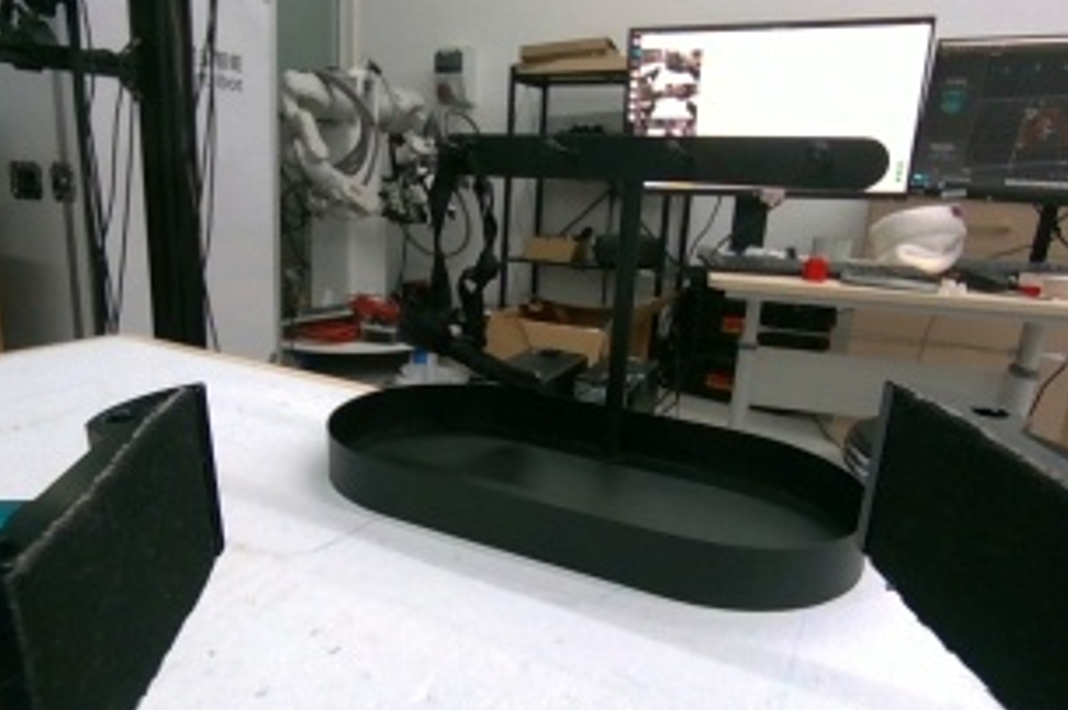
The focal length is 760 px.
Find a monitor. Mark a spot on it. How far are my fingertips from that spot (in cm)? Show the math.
Where the fingertips would meet: pixel (518, 435), depth ≈ 11.2 cm
Monitor: pixel (1062, 113), depth ≈ 146.1 cm
Ahead = object depth − fingertip depth = 146.1 − 11.2 = 134.9 cm
Right of the fingertips ≈ 116.1 cm
Down from the fingertips ≈ -54.3 cm
Total distance = √(ahead² + right² + down²) = √(134.9² + 116.1² + (-54.3)²) = 186.1 cm
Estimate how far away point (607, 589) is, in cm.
33.1
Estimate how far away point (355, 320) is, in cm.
305.7
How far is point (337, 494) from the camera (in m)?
0.414
